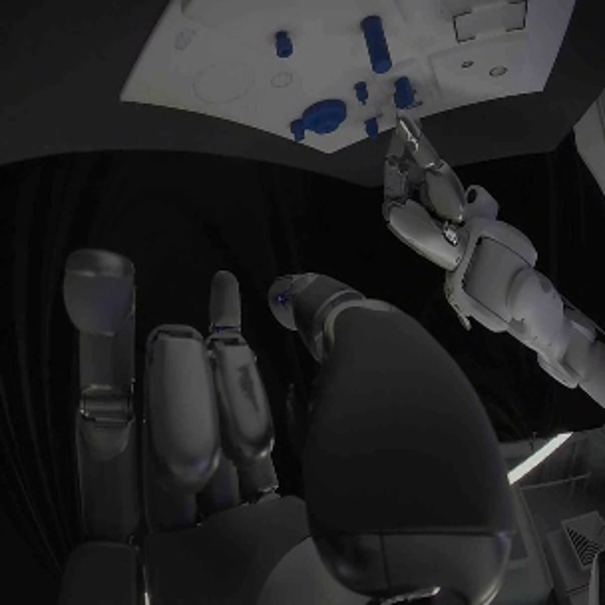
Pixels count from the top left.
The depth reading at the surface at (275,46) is 179 millimeters.
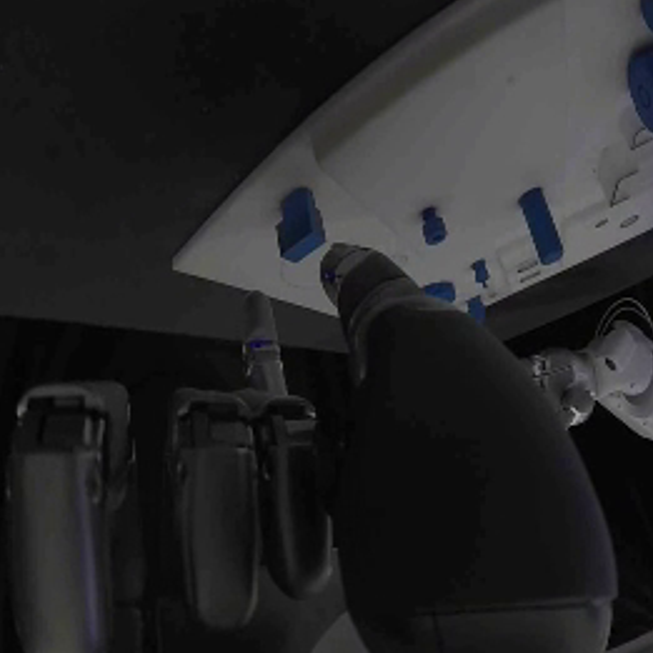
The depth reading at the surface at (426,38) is 108 millimeters.
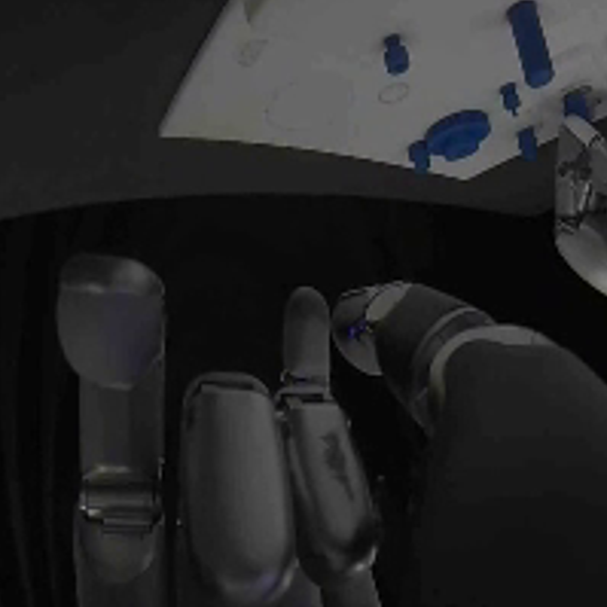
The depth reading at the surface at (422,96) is 301 millimeters.
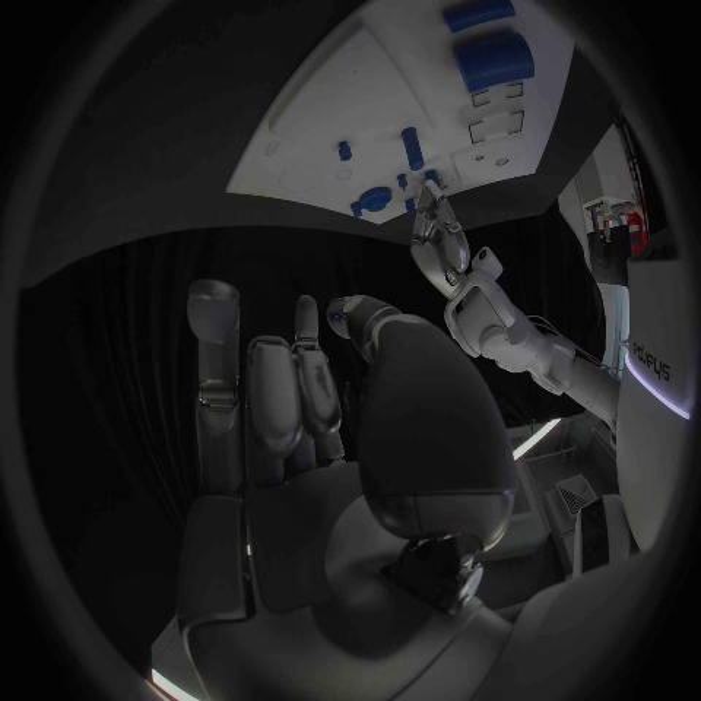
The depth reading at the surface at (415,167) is 165 millimeters.
